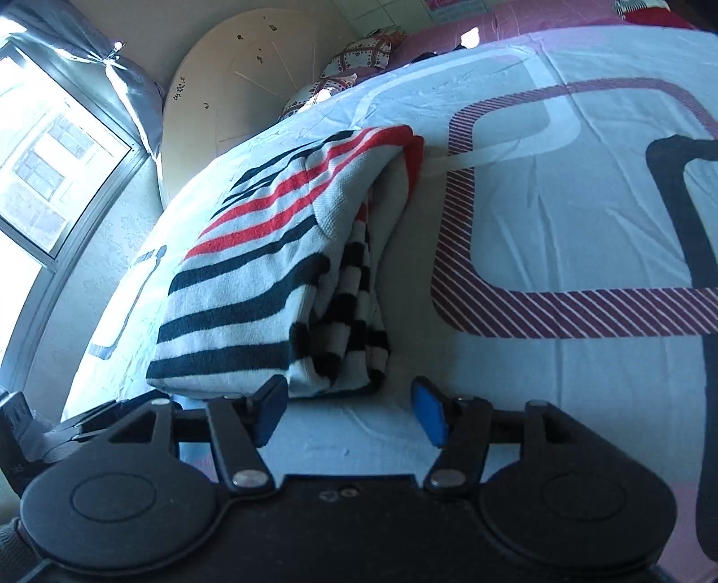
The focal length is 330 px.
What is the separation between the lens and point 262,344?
0.18m

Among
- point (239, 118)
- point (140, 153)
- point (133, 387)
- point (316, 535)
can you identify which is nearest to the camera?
point (316, 535)

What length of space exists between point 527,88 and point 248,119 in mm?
1320

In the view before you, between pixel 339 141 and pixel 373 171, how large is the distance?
3.25 inches

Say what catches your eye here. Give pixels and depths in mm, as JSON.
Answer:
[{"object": "rounded headboard", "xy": [251, 67], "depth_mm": 1224}]

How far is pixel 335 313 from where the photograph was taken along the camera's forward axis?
0.17 m

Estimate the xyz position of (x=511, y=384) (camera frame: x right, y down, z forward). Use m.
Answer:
(0.073, 0.036, 0.139)

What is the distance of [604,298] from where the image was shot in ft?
0.42

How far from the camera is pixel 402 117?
0.33 m

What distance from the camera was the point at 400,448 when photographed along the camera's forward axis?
0.15m

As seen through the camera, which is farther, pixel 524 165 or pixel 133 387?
pixel 133 387

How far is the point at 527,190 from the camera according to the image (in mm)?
188

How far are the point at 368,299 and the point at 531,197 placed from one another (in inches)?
4.87

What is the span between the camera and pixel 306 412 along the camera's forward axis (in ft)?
0.64

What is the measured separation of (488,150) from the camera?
0.23m

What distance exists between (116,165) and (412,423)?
1.30 meters

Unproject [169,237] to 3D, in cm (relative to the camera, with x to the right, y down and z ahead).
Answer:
(-35.7, -13.6, 58.2)

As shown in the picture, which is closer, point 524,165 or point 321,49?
point 524,165
